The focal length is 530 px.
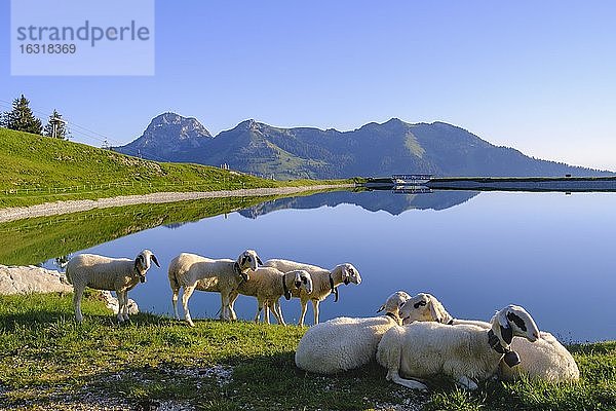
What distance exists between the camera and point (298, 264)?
1772 centimetres

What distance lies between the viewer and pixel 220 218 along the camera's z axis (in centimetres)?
6047

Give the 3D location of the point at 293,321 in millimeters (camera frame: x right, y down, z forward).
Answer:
(-524, 4068, 18672)

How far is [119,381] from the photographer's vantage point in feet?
29.0

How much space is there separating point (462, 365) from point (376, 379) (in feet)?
4.63

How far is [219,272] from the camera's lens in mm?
14977

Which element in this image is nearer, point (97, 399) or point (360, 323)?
point (97, 399)

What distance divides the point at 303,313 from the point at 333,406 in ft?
26.3

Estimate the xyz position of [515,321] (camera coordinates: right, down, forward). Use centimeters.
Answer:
(317, 176, 809)

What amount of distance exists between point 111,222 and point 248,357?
4663 centimetres

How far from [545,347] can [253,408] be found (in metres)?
4.79

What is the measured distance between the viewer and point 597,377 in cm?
858

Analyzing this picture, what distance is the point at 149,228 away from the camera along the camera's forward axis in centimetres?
4956

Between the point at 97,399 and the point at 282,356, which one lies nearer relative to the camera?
the point at 97,399

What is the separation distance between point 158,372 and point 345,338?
11.0 ft

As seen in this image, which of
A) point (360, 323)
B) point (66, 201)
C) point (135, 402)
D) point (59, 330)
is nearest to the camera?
point (135, 402)

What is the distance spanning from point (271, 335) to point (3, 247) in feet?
100

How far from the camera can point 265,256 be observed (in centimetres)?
3372

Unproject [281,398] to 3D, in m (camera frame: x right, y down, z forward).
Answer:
(-0.40, 2.94, 8.11)

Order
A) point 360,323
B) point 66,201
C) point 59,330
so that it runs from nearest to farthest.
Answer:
1. point 360,323
2. point 59,330
3. point 66,201

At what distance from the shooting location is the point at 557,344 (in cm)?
879

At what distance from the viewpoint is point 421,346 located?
28.7 ft
